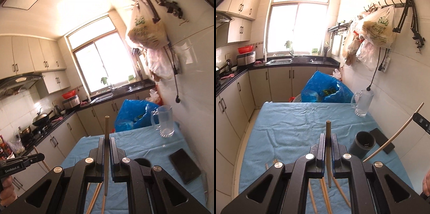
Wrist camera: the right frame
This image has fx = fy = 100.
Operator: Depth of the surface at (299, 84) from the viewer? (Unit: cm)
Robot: about 150.5 centimeters
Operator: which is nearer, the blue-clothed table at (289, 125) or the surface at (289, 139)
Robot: the surface at (289, 139)
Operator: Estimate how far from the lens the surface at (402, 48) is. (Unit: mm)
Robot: about 398 millimeters
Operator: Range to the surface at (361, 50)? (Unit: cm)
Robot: about 63.3 centimeters
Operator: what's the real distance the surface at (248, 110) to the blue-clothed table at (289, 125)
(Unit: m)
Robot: about 1.307 meters
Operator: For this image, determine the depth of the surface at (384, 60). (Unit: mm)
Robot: about 567 millimeters
